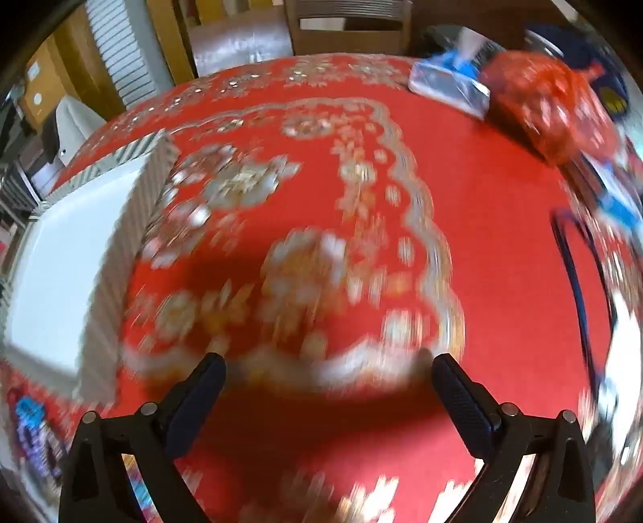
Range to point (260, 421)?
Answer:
Approximately 0.104 meters
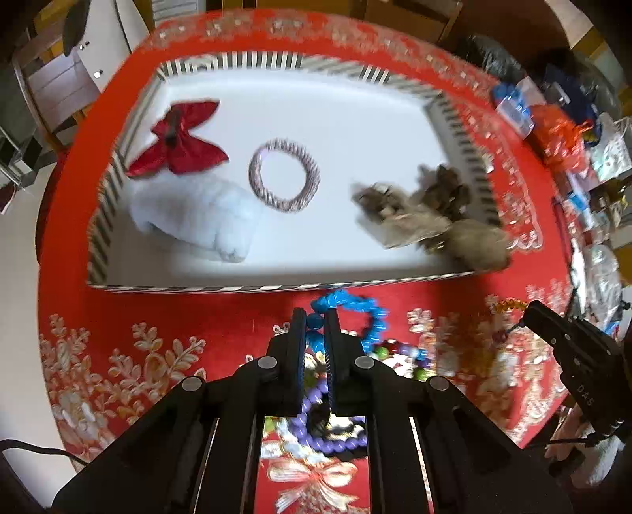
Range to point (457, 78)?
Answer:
Approximately 0.336 meters
